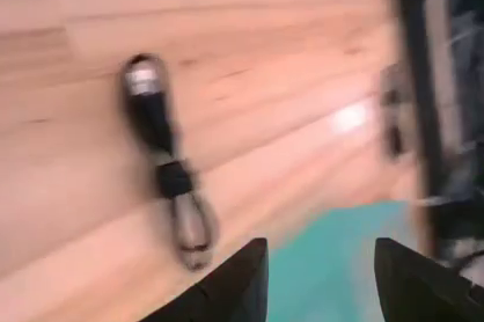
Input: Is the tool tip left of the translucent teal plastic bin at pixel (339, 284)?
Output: yes
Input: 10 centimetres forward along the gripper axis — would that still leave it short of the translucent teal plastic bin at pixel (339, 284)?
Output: yes
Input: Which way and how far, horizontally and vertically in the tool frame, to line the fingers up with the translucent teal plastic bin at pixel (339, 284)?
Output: 3.6 centimetres to the right, 14.9 centimetres down
